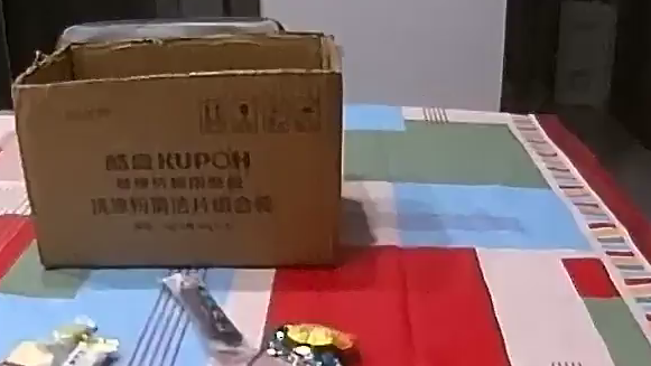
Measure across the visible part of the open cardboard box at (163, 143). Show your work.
Physical span: about 23.4 cm
Edges: (17, 143), (343, 143)
Span in the image = 343 - 17 = 326 px
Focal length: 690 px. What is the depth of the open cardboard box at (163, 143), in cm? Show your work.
Distance from the camera = focal length * physical span / span in the image = 690 * 23.4 / 326 = 49.5 cm
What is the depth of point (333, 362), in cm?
39.7
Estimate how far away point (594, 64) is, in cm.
331.1
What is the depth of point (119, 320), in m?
0.472
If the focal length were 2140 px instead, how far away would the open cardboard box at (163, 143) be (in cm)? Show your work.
Distance from the camera = focal length * physical span / span in the image = 2140 * 23.4 / 326 = 153.6 cm
